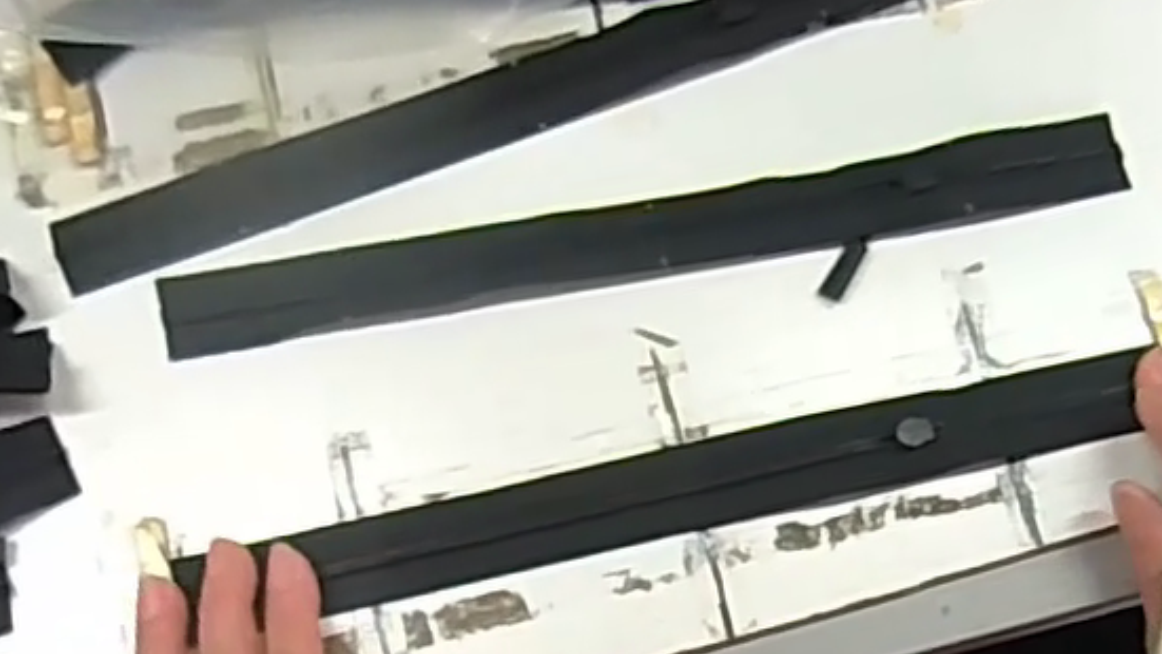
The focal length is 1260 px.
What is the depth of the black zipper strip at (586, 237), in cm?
45.9
